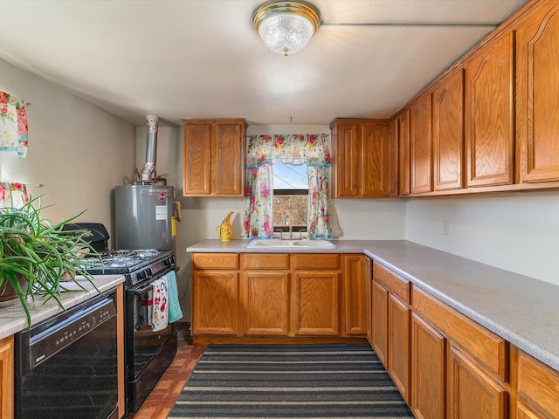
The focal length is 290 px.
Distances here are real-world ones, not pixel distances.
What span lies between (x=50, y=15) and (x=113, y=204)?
1.80 m

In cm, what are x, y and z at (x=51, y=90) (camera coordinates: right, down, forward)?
(-166, -86, 208)

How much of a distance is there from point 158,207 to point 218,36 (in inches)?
65.8

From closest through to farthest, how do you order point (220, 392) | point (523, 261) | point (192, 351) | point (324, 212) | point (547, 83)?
point (547, 83), point (523, 261), point (220, 392), point (192, 351), point (324, 212)

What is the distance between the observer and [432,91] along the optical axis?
6.64 ft

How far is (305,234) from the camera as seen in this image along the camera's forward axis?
10.3 ft

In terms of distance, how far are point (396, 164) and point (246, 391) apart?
2283mm

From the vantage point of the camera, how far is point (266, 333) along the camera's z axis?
2.63 metres

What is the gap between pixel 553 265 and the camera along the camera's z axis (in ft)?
4.72

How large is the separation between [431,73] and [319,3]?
108 cm

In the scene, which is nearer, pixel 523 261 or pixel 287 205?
pixel 523 261

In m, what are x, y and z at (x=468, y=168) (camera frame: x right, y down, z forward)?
(1.08, -0.24, 1.64)

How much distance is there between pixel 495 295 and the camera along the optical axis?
4.19 feet

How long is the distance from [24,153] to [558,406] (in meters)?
2.72

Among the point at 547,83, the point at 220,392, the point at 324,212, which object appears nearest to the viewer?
the point at 547,83

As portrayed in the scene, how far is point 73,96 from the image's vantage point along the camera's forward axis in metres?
2.29

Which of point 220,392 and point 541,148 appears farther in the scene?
point 220,392

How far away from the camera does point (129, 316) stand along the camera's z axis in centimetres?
176

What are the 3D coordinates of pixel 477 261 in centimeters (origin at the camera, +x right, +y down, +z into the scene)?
(136, 36, 196)

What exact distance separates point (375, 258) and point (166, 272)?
168 centimetres

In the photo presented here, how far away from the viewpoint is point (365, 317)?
103 inches

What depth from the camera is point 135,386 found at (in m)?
1.79

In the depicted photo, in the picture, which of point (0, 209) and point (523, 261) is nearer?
point (0, 209)
